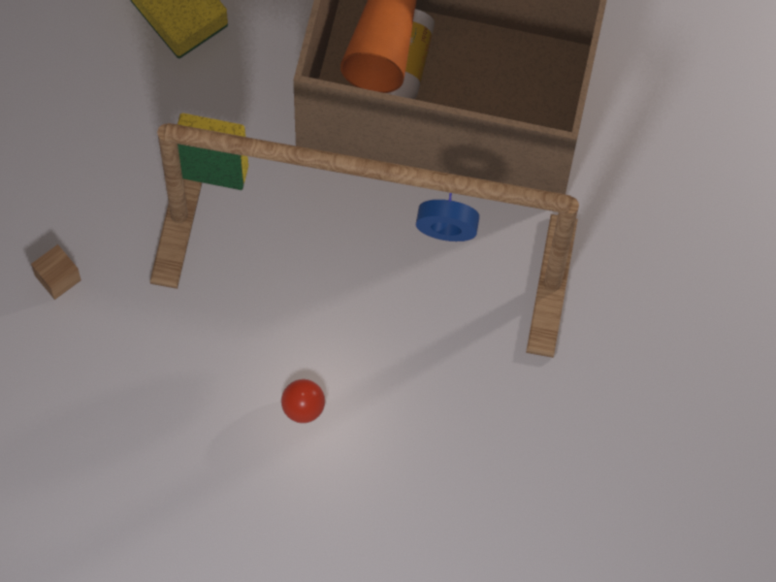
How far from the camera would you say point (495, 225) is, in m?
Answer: 2.78m
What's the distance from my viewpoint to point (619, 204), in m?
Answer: 2.79m
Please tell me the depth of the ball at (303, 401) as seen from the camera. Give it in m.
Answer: 2.66m
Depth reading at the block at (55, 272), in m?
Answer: 2.71m
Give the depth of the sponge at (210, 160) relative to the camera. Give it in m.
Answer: 2.61m
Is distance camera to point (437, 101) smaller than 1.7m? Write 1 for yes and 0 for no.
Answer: 0
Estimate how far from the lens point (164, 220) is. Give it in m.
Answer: 2.76m
